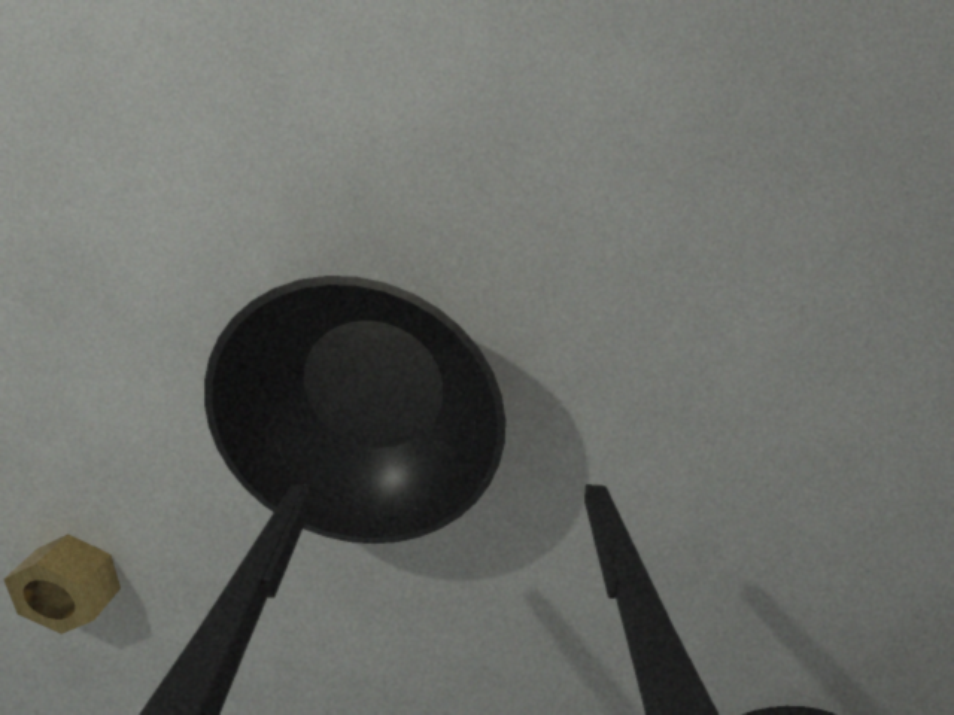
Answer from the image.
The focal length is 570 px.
**Question:** how much further forward from fingertips to the bowl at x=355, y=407
Options: 3.5 centimeters | 13.2 centimeters | 6.8 centimeters | 1.8 centimeters
**Answer:** 6.8 centimeters

**Question:** In which direction and by how much should the end effector translate sideways to align with point x=188, y=103?
Options: right 9.1 centimeters | left 9.1 centimeters
**Answer:** left 9.1 centimeters

**Question:** side-to-side offset of the nut from fingertips
Options: left 18.1 centimeters | right 18.1 centimeters
**Answer:** left 18.1 centimeters

**Question:** Operator here: in the gripper camera, should I jog up or down to aim at the nut?
Options: up | down
**Answer:** down

**Question:** aim check on the bowl, tolerance 2 centimeters
Options: Yes | No
**Answer:** No

